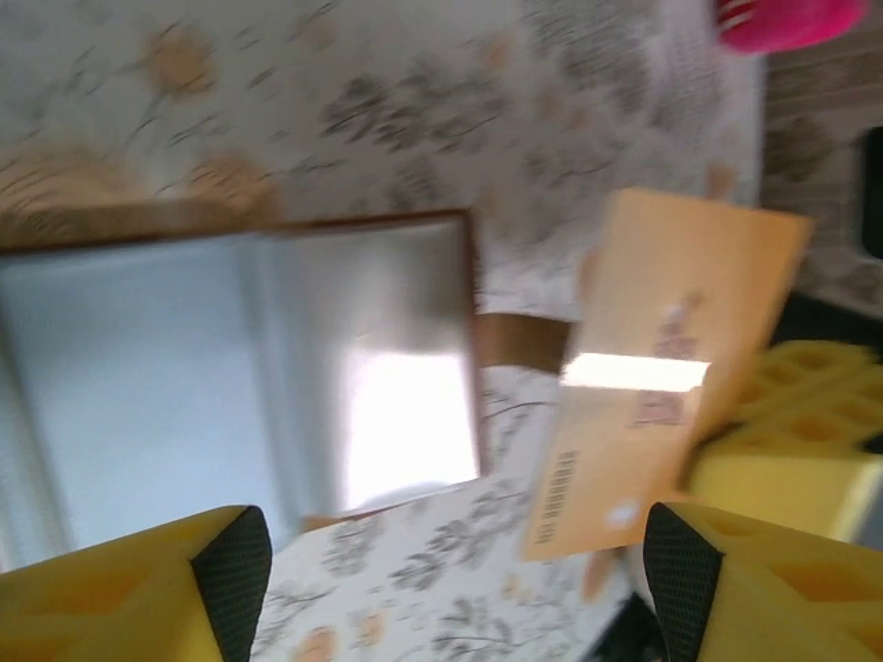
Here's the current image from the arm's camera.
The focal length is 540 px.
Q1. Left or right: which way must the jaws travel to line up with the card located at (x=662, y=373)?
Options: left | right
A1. right

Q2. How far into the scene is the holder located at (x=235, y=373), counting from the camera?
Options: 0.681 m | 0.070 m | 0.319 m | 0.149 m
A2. 0.149 m

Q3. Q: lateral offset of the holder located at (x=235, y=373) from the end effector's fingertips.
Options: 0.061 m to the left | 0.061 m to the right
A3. 0.061 m to the left

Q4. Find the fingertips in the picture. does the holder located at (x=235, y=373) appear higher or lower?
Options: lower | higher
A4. higher

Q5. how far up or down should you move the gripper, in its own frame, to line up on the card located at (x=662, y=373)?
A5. 0.012 m up.

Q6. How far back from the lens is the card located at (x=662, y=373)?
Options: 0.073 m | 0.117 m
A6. 0.117 m

